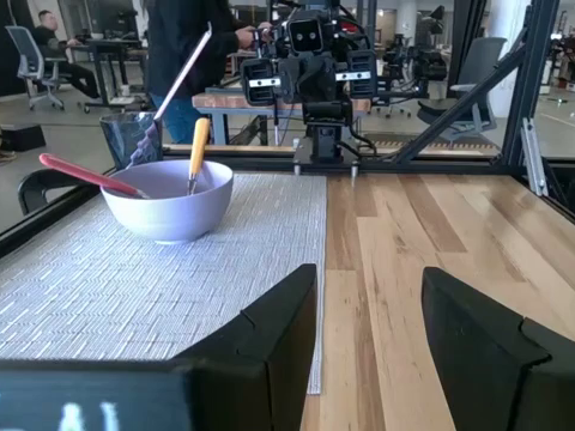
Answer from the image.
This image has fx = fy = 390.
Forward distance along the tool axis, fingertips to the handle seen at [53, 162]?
Approx. 0.30m.
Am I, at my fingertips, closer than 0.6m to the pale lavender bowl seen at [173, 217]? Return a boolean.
True
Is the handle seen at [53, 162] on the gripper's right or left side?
left
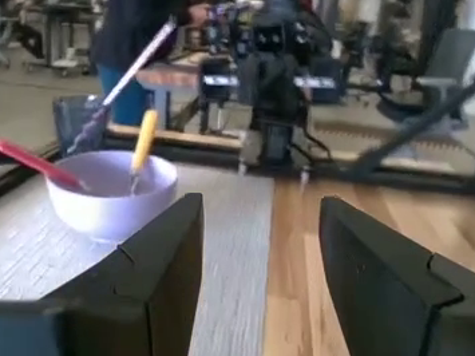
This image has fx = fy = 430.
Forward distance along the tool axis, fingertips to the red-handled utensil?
Approx. 0.34m.
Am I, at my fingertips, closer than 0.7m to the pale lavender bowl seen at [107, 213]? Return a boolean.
True
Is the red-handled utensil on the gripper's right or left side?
left
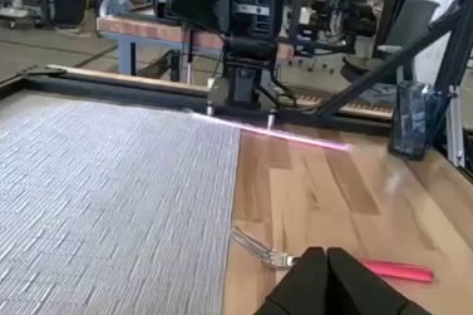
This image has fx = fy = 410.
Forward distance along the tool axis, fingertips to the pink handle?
Approx. 0.24m.
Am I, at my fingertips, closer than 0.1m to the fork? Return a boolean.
False
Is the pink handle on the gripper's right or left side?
right
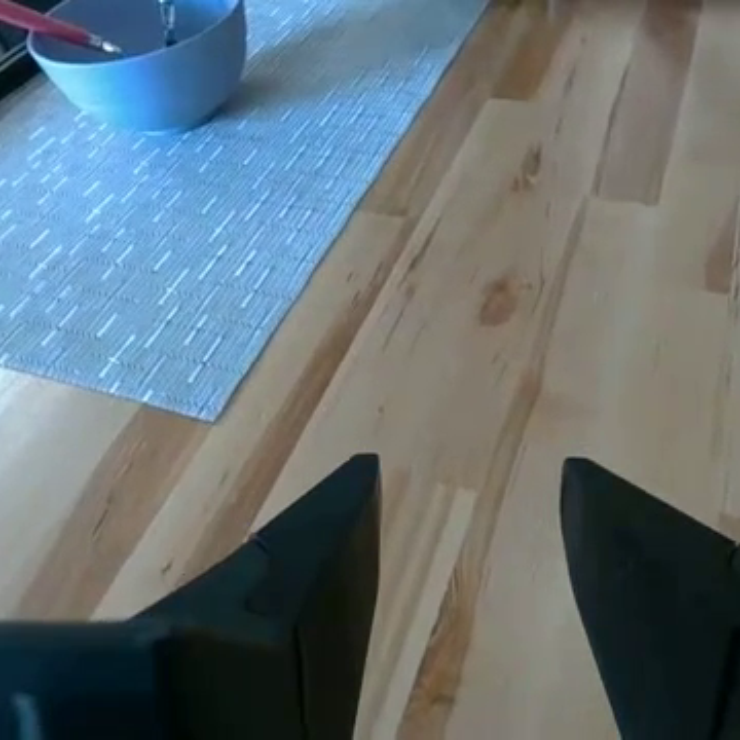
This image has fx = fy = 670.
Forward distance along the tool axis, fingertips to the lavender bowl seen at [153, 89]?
Approx. 0.38m.
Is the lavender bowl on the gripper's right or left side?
left
